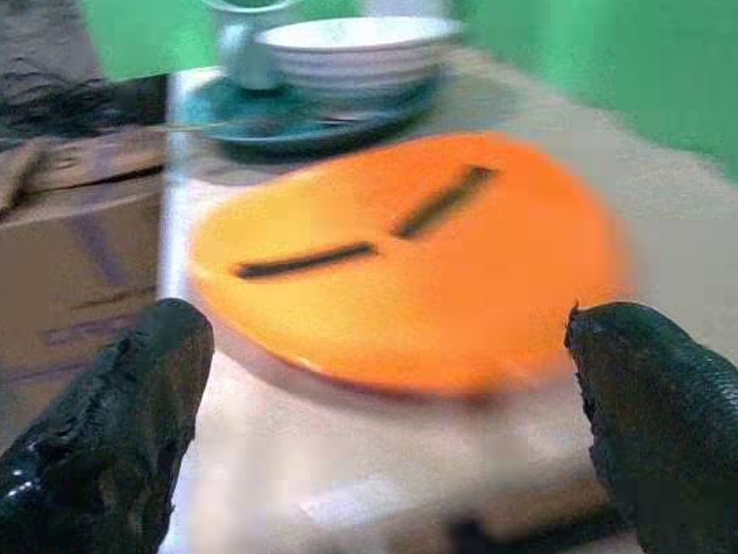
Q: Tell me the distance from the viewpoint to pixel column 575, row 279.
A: 25 centimetres.
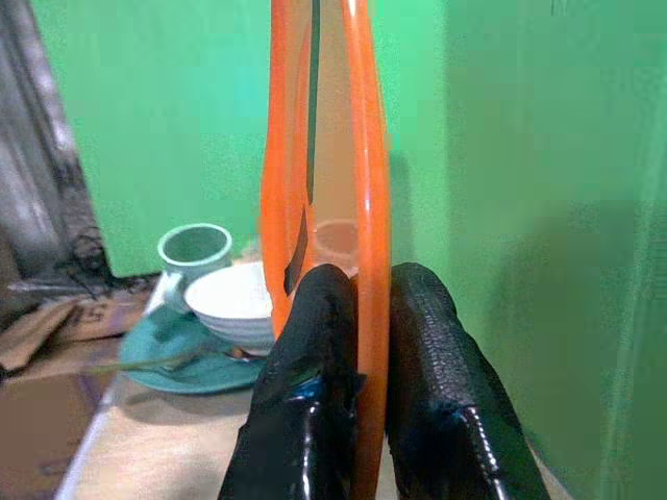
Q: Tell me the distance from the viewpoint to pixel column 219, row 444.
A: 32 centimetres.
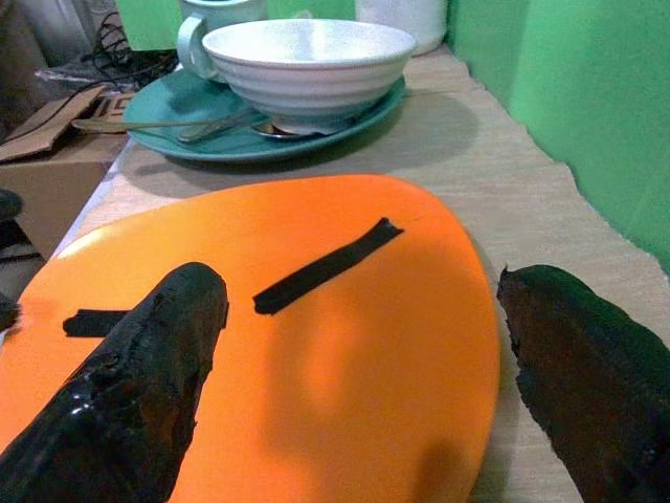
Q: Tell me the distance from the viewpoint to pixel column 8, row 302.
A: 21 centimetres.
